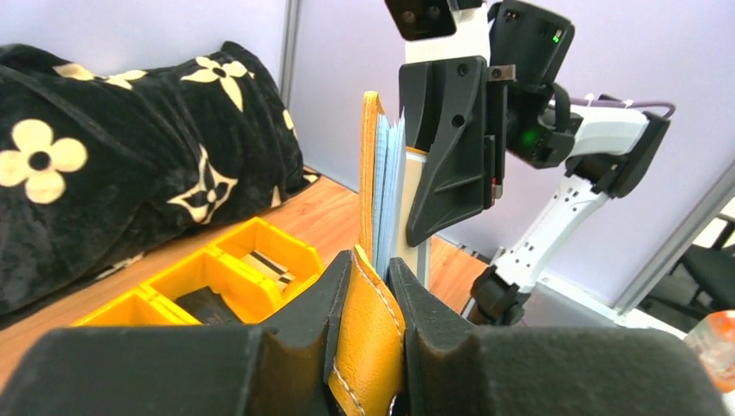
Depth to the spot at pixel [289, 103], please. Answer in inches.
44.0in
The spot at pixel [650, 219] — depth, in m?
0.754m
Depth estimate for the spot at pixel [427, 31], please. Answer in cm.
25.0cm
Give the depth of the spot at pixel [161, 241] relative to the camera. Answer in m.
0.663m
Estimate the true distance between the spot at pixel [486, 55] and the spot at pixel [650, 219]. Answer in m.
0.715m
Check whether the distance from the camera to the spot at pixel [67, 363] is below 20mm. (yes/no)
No
